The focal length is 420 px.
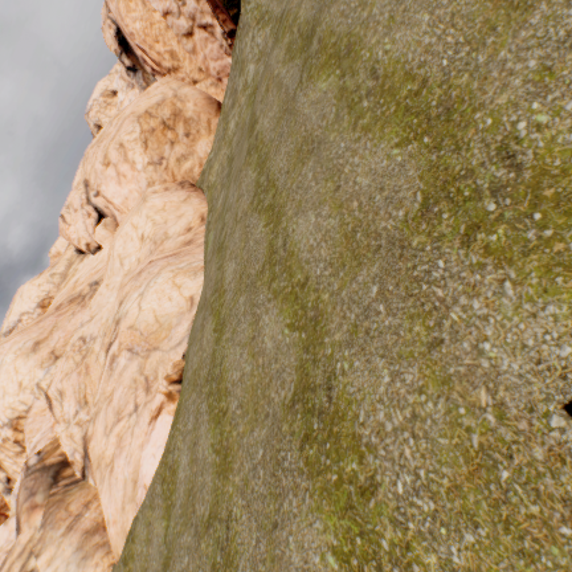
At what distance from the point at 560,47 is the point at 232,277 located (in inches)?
308

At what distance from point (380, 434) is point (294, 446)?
164cm

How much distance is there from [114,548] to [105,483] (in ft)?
6.65

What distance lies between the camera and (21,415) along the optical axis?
28412 millimetres

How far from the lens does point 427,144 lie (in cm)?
484

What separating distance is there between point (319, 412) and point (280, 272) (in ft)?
9.16

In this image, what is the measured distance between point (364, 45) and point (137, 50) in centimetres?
7545

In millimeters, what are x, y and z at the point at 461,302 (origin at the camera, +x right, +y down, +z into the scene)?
(1482, 112, 3900)

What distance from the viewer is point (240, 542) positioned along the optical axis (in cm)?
622

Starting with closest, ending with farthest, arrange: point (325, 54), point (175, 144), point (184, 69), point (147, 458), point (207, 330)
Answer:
point (325, 54), point (207, 330), point (147, 458), point (175, 144), point (184, 69)

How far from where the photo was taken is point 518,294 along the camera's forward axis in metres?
3.51

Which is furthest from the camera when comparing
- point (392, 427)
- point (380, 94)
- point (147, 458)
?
point (147, 458)

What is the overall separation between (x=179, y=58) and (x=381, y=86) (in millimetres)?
66515

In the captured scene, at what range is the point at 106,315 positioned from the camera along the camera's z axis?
2113cm

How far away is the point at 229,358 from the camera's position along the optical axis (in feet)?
28.2

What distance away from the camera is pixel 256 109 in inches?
532

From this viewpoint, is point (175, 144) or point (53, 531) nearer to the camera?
point (53, 531)

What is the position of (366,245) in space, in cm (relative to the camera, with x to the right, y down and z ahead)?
(97, -53, 543)

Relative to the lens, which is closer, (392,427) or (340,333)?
(392,427)

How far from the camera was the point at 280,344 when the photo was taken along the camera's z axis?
22.5ft

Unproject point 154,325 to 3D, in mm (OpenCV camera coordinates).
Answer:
(-5139, 1458, 16196)

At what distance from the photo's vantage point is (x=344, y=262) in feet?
19.0

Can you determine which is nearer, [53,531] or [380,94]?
[380,94]
